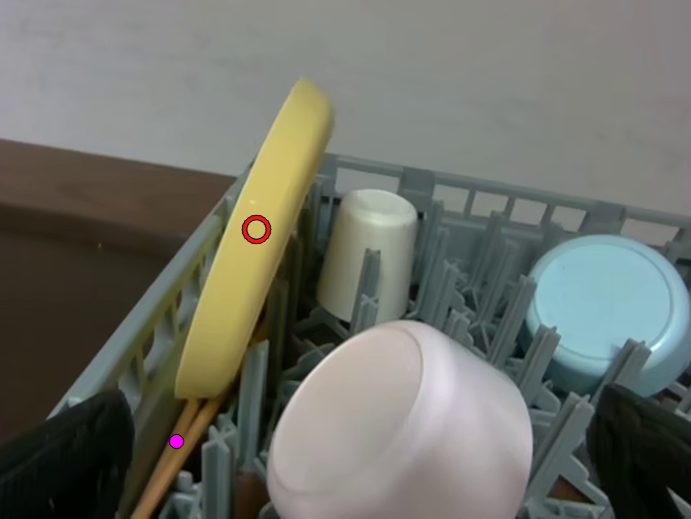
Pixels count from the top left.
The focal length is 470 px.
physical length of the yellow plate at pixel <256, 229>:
149 mm.
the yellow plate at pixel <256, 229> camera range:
176 mm.
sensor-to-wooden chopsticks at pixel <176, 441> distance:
241 mm.
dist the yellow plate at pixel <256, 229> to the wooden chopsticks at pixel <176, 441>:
136 mm.
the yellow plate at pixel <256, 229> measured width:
24 mm.
